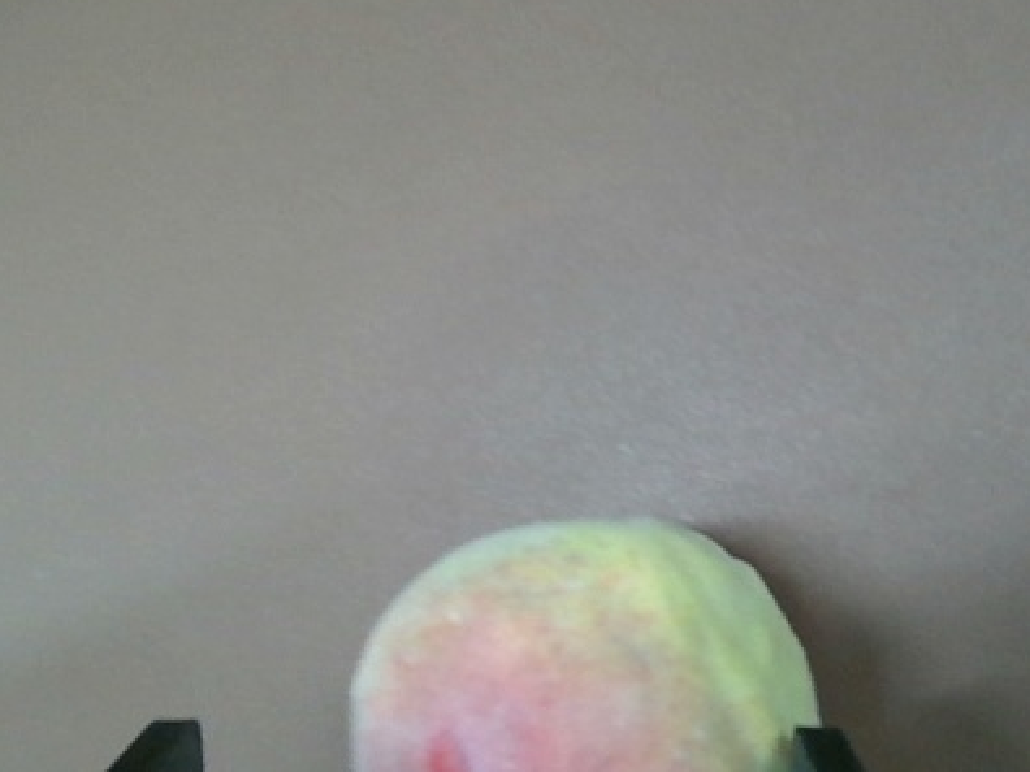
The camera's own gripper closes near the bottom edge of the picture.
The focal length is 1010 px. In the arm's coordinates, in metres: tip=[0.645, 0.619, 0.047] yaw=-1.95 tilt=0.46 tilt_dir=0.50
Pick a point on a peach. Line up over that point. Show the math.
Peach: at (583, 736)
Going straight down, the gripper lands at: (507, 747)
Offset right in the image ≈ 0.018 m
Offset up in the image ≈ 0.005 m
Image right, in the arm's axes = (cos(yaw), sin(yaw)) = (cos(-1.95), sin(-1.95)) = (-0.370, -0.929)
Image up, in the arm's axes = (-sin(yaw), cos(yaw)) = (0.929, -0.370)
Move = offset right · image right + offset up · image up = 0.018 · (-0.370, -0.929) + 0.005 · (0.929, -0.370) = (-0.002, -0.019) m
Target = tip + move = (0.645, 0.619) + (-0.002, -0.019) = (0.643, 0.600) m
Distance to move = √((-0.002)² + (-0.019)²) = 0.019 m
Lined up to begin with (within 0.02 m)? 0.019 < 0.02, so yes
